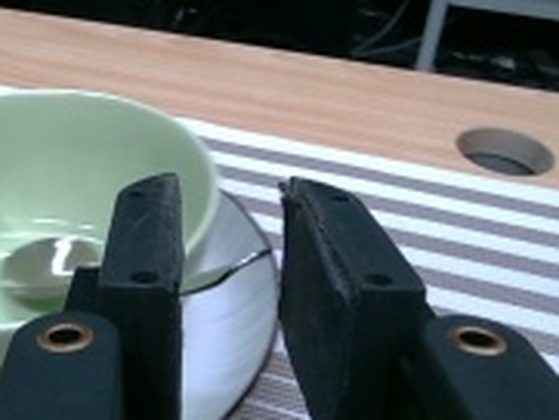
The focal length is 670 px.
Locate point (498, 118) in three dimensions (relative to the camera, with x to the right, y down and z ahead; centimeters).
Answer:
(12.4, -5.3, 41.2)

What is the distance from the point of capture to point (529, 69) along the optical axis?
6.609ft

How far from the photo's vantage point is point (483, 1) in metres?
1.714

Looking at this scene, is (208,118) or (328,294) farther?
(208,118)

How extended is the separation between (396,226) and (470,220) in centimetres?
3.5

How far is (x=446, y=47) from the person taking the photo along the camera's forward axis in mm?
2118

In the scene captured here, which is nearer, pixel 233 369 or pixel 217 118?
pixel 233 369

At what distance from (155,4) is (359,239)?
5.637 feet

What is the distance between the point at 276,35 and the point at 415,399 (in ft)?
6.048

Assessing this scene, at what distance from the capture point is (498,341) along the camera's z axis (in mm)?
74

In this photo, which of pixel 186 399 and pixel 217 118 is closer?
pixel 186 399

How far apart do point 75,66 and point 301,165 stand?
176mm

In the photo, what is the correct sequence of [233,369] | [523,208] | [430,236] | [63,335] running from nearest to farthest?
[63,335], [233,369], [430,236], [523,208]

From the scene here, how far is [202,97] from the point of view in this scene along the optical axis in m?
0.404

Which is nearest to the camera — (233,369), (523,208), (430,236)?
(233,369)

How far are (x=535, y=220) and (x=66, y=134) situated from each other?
0.217 meters

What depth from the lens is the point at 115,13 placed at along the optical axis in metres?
1.502

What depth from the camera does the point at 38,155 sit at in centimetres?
24.5

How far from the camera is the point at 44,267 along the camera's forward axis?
0.228 meters

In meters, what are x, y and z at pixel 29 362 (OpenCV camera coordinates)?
(-0.025, 0.015, 0.063)

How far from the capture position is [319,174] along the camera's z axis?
0.346 meters

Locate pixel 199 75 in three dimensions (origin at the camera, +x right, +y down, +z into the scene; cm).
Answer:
(-5.2, -8.6, 42.7)
